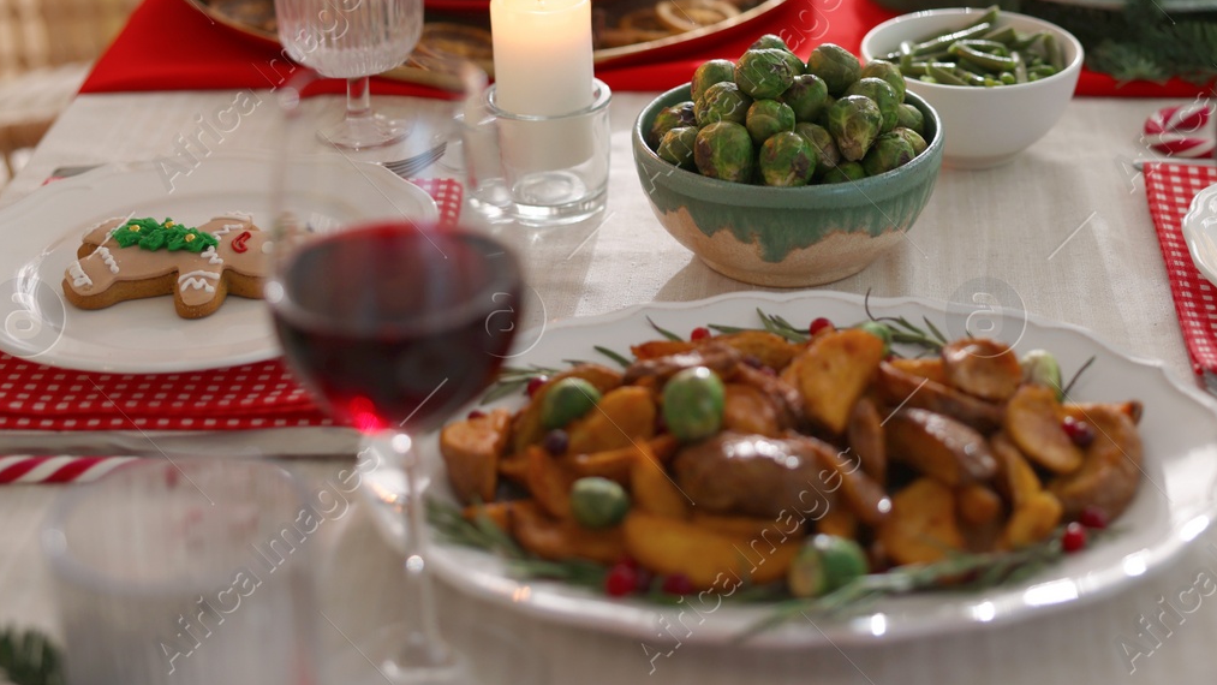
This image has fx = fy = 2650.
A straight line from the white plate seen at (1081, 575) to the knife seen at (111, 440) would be 39.0 cm long.
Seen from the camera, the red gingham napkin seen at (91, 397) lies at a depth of 108.2 cm.
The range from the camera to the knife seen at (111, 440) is 105.5 cm.
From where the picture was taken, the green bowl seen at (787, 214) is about 113.8 cm away.
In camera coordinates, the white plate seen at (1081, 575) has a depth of 94.6 cm.
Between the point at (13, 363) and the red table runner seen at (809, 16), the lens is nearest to the point at (13, 363).
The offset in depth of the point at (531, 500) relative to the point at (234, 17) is -47.8 cm.
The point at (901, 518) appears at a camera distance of 96.2 cm.
